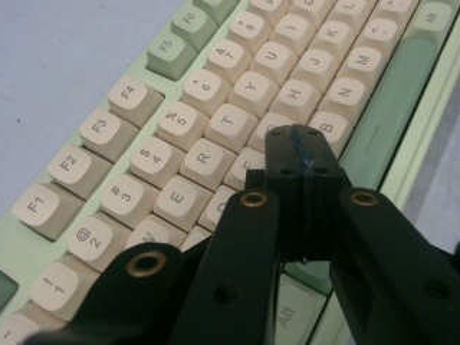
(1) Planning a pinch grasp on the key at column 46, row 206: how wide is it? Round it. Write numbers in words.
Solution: Two centimetres
